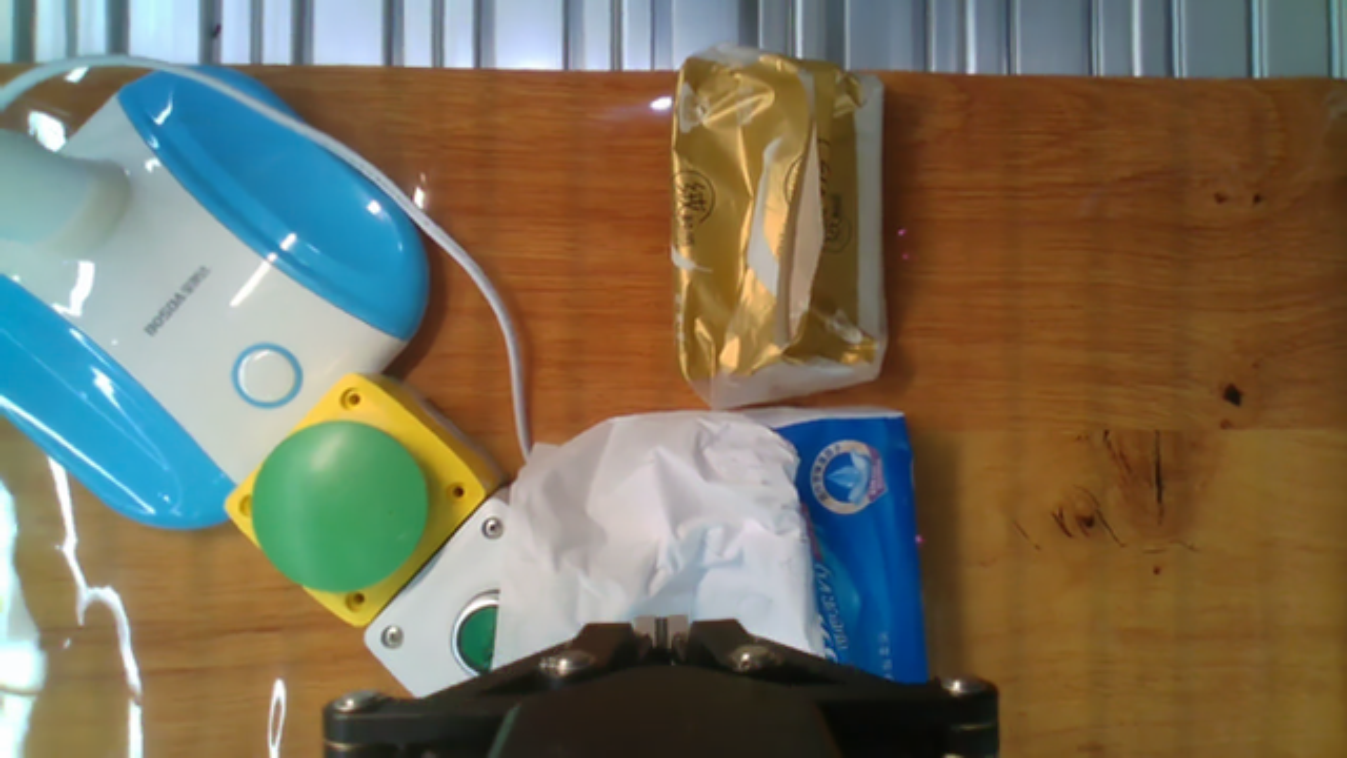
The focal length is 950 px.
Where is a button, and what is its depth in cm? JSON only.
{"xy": [268, 377], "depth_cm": 38.8}
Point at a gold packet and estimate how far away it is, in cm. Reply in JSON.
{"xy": [779, 116], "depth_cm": 38.8}
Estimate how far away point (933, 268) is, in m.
0.436
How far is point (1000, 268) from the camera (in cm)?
43.8
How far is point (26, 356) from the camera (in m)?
0.383
